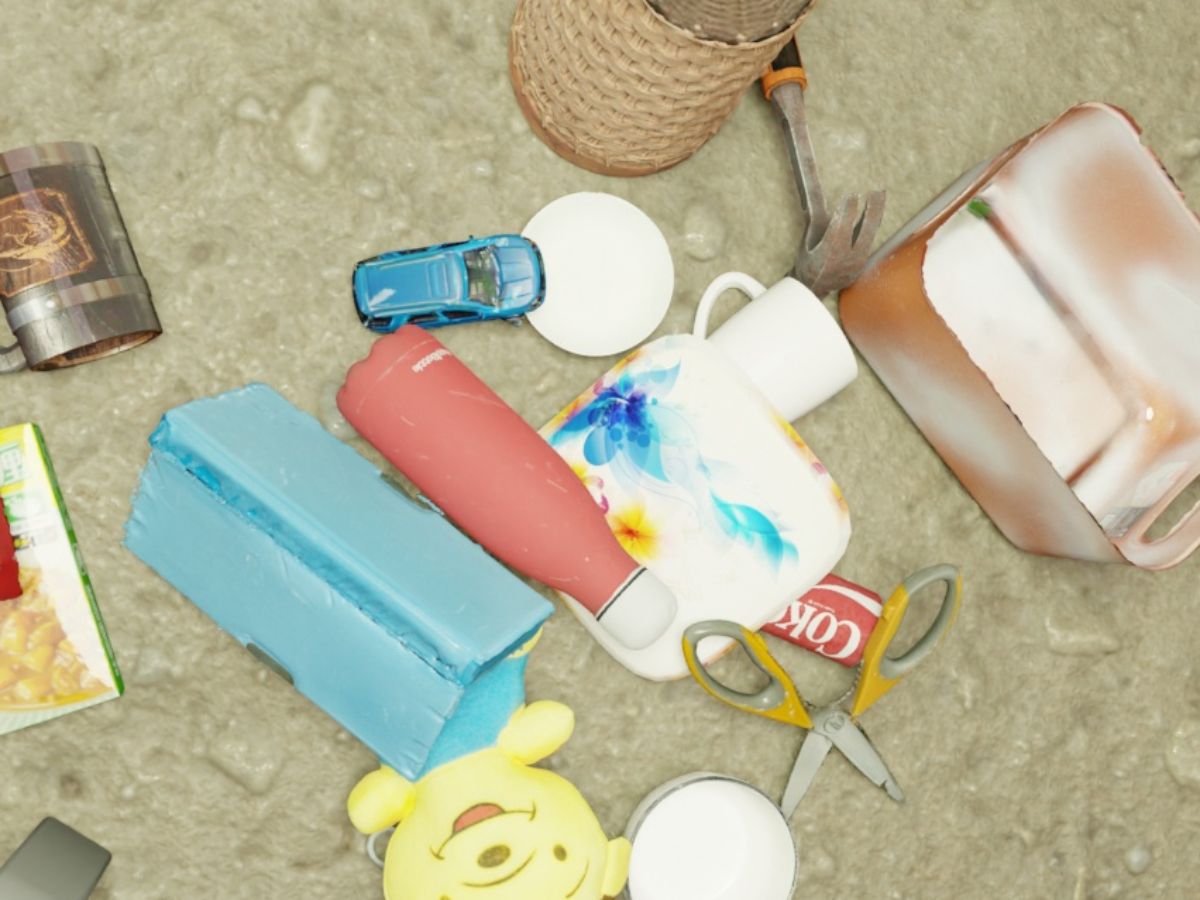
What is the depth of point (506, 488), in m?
0.736
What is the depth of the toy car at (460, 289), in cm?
79.0
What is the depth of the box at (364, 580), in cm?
74.9
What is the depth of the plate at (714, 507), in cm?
81.1
